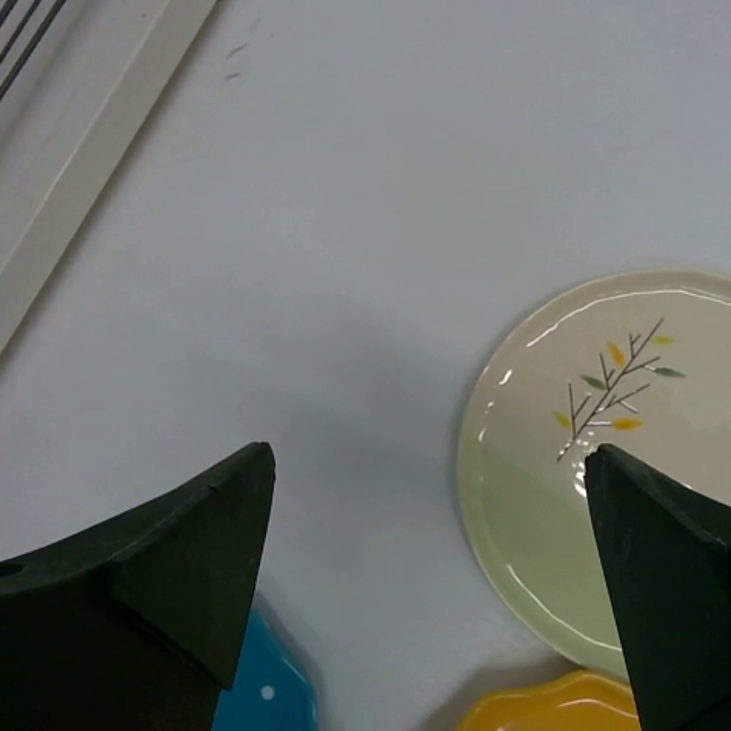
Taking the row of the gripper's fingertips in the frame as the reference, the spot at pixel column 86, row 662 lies below it.
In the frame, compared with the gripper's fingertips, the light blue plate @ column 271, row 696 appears lower.
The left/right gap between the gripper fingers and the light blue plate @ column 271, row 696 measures 8.7 cm left.
